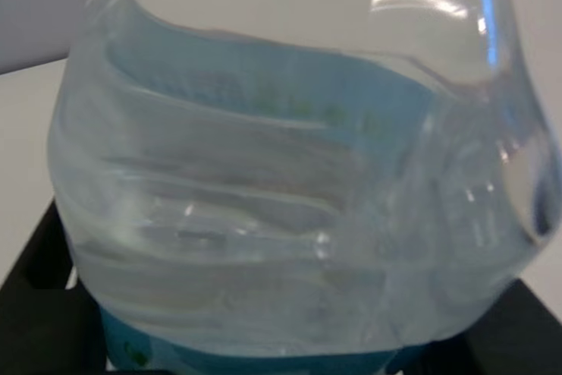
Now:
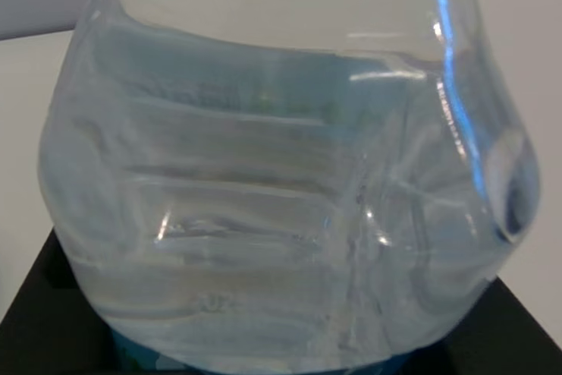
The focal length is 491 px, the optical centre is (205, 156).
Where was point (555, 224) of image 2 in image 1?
out of view
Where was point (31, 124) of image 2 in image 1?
out of view
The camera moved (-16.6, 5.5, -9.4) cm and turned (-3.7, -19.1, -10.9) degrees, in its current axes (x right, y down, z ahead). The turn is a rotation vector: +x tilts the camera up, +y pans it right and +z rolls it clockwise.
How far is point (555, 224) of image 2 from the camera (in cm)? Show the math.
In image 1: out of view, so can't triangulate
Estimated depth ≈ 24.3 cm
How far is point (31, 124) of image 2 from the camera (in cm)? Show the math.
In image 1: out of view, so can't triangulate
Estimated depth ≈ 30.6 cm
